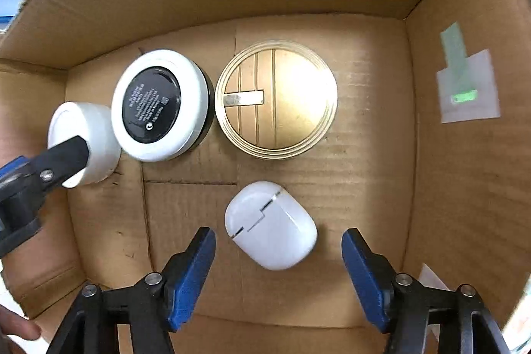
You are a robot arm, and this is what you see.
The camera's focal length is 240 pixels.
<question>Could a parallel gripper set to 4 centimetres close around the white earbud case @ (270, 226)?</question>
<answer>nope</answer>
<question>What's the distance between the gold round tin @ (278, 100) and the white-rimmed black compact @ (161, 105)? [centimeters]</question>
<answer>7</answer>
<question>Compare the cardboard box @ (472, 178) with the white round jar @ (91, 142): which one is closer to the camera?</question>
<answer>cardboard box</answer>
